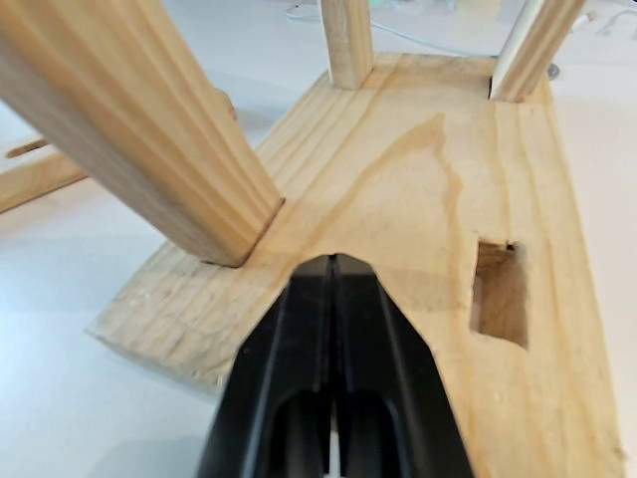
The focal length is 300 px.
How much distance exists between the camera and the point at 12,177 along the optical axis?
0.173m

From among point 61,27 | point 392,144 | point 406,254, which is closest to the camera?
point 61,27

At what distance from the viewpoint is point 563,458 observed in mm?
70

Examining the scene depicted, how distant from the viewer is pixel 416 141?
0.147 meters

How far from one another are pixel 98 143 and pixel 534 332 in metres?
0.126

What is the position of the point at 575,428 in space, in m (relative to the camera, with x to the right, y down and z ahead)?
(0.062, 0.043, 0.074)

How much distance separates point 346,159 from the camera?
14.4 cm

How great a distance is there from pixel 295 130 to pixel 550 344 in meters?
0.146

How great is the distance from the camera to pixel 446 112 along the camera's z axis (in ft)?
0.526

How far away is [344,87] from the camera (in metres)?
0.189

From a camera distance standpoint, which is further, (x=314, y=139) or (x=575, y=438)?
(x=314, y=139)

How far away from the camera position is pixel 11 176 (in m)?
0.172

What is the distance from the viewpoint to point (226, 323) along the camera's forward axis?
0.097 m

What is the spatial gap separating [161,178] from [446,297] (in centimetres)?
9.0

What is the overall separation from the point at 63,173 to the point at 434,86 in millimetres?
234

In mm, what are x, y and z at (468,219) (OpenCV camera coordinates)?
(55, -13, 114)

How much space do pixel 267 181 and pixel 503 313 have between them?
97 mm

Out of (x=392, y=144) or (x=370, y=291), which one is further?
(x=392, y=144)

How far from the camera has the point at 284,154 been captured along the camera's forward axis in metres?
0.153

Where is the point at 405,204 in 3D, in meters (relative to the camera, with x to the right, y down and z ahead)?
(0.033, -0.020, 0.122)

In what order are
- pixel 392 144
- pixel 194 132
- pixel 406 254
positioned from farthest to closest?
pixel 392 144
pixel 406 254
pixel 194 132

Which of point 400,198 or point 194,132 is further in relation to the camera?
point 400,198

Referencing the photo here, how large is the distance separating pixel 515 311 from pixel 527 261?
0.062 feet
